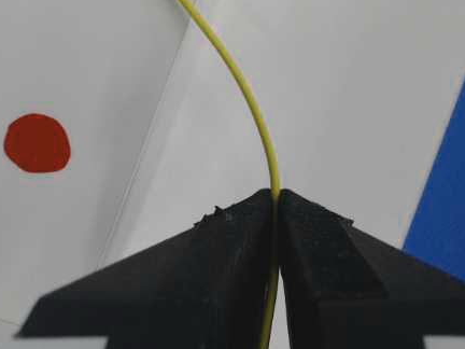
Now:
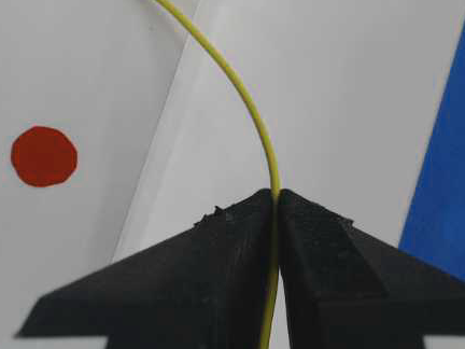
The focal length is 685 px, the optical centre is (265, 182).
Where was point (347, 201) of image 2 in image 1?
[419, 10]
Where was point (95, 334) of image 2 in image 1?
on the gripper
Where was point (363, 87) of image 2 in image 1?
out of view
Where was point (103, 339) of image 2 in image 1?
on the gripper
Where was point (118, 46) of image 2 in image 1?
out of view
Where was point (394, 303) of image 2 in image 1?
on the gripper
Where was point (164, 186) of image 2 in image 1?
out of view
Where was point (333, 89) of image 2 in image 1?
out of view
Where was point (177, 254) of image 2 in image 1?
on the gripper
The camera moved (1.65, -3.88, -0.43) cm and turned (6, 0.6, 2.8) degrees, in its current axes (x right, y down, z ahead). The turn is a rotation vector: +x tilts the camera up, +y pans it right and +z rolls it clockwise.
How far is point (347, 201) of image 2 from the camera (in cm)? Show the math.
Match in image 1: (419, 10)
Lens distortion: small
Without the rotation = (419, 10) rotated by (-6, -0.6, -2.8) degrees = (402, 78)
Disparity in y = 78 - 201 = -123 px
Pixels from centre = 78 - 182 = -104 px
Depth = (focal length × move down - pixels from centre × move ahead) / disparity = (685 × (-3.88) - (-104) × (-0.43)) / (-123) = (-2657.8 - 44.72) / (-123) = -2702.52 / (-123) = 22.0 cm
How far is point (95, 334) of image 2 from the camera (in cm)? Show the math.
Match in image 1: it moves with the camera, so can't triangulate
Estimated depth ≈ 7.0 cm
